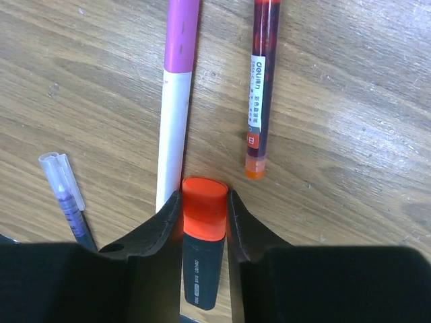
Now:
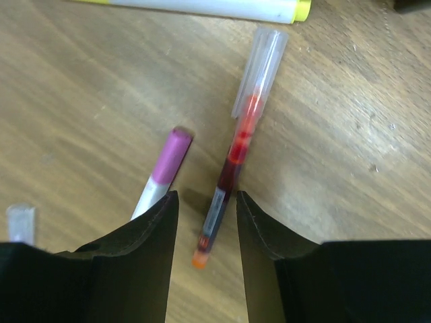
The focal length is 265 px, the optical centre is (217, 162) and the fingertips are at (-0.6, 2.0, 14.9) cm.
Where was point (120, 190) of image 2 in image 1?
[139, 104]
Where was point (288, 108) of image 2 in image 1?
out of view
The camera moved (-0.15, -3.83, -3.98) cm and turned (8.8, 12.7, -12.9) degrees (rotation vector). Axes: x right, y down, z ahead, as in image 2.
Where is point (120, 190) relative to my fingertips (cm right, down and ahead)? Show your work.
In image 1: (139, 104)
Lens distortion: small
Corrected for the turn = (139, 104) rotated by (-8.8, -12.7, 12.9) degrees = (85, 118)
Parallax in y = 118 − 190 = -72 px
Pixels from centre = 118 − 162 = -44 px
Depth = (focal length × move down − pixels from centre × move ahead) ÷ parallax = (265 × (-3.83) − (-44) × (-3.98)) ÷ (-72) = (-1014.95 − 175.12) ÷ (-72) = -1190.07 ÷ (-72) = 16.5 cm
Right of the camera = (x − centre x) × depth ÷ focal length = (120 − 217) × 16.5 ÷ 265 = -6.0 cm
Down from the camera = (y − centre y) × depth ÷ focal length = (190 − 162) × 16.5 ÷ 265 = 1.7 cm
Offset = (right, down, depth) − fingertips = (-6.0, 1.7, 16.5) − (-0.6, 2.0, 14.9) = (-5.4, -0.3, 1.6) cm
Between the fingers? no
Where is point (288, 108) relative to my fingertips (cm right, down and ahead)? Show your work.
In image 1: out of view, so can't triangulate
Estimated depth ≈ 13.6 cm
Right of the camera = (x − centre x) × depth ÷ focal length = (288 − 217) × 13.6 ÷ 265 = 3.6 cm
Down from the camera = (y − centre y) × depth ÷ focal length = (108 − 162) × 13.6 ÷ 265 = -2.8 cm
Offset = (right, down, depth) − fingertips = (3.6, -2.8, 13.6) − (-0.6, 2.0, 14.9) = (4.2, -4.8, -1.3) cm
Between the fingers? no
